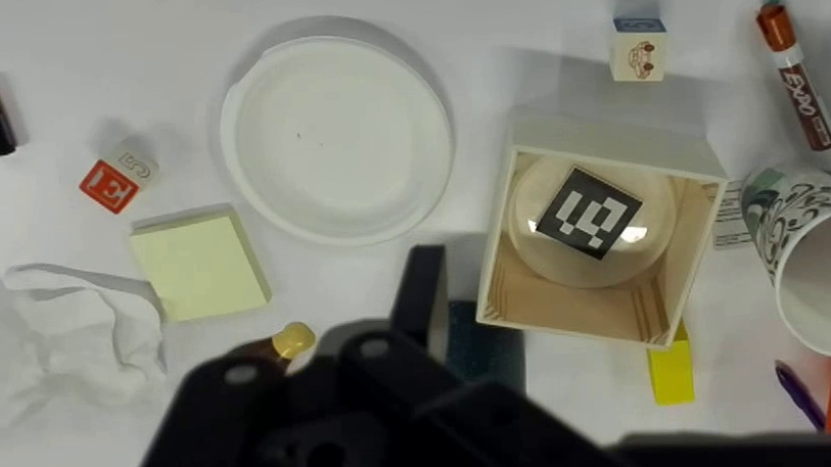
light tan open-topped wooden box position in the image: (x=617, y=140)
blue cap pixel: not visible
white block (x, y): (x=638, y=54)
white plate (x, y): (x=336, y=140)
